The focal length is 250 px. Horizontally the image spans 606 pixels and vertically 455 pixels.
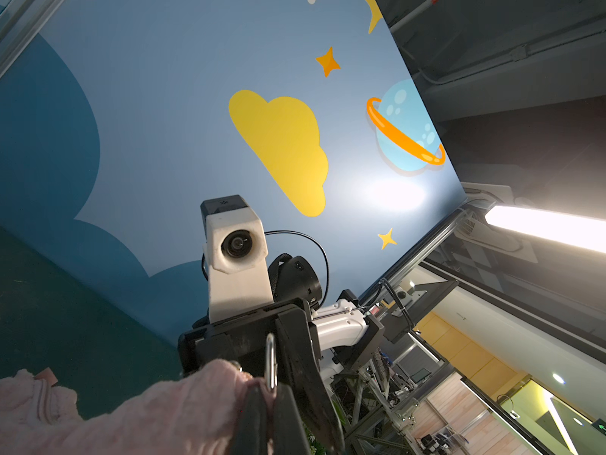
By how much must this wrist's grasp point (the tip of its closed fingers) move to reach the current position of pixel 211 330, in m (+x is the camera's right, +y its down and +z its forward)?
(-0.060, 0.017, 0.094)

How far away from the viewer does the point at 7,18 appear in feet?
1.326

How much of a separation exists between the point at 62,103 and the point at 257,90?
1.325ft

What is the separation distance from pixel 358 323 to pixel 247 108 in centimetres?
49.6

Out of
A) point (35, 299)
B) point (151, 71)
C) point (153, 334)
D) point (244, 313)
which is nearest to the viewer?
point (244, 313)

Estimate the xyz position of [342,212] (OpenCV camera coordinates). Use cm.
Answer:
(10.5, -3.6, 74.5)

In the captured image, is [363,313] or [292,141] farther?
[292,141]

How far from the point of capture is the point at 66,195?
20.30 inches

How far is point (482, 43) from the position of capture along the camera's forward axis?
1.988 metres

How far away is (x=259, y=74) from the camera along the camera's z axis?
593mm

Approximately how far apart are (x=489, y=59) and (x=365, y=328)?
86.10 inches

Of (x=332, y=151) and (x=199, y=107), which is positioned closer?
(x=199, y=107)

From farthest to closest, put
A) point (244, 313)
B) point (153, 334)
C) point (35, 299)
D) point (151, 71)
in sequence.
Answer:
point (153, 334) > point (151, 71) > point (35, 299) > point (244, 313)

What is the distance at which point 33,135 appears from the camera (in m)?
0.474

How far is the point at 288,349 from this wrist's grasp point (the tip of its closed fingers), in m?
0.092

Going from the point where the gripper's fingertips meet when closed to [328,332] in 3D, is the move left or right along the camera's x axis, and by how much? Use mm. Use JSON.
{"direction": "right", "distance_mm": 47}

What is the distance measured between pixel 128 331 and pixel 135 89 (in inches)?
19.62

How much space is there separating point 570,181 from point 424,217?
67.10 inches

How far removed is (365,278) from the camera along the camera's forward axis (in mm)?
825

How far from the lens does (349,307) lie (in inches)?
16.93

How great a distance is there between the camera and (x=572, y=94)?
161.0cm

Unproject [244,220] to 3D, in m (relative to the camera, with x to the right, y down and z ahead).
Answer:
(-0.038, -0.004, 0.160)

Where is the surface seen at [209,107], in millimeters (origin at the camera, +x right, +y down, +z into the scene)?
(-217, -251, 576)

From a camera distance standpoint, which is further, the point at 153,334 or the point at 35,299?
the point at 153,334

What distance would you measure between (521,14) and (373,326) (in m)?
2.191

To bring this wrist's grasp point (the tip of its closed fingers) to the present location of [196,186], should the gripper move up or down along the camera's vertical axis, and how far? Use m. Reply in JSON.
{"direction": "up", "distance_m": 0.149}

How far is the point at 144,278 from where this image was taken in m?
0.611
